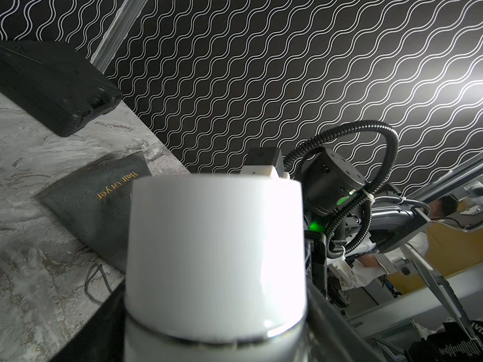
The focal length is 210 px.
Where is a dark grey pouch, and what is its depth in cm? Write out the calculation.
Position in the image: (88, 198)
Edges: (76, 237), (147, 168)
Span in pixels = √((147 − 76)² + (237 − 168)²) = 99 px
Actual span ≈ 18.4 cm
Distance from the camera = focal length × actual span / span in pixels = 210 × 18.4 / 99 = 39.0 cm
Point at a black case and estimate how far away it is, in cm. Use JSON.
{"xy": [40, 72], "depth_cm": 41.1}
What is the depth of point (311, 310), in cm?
7.5
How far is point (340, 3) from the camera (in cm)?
55.1
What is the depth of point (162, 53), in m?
0.696
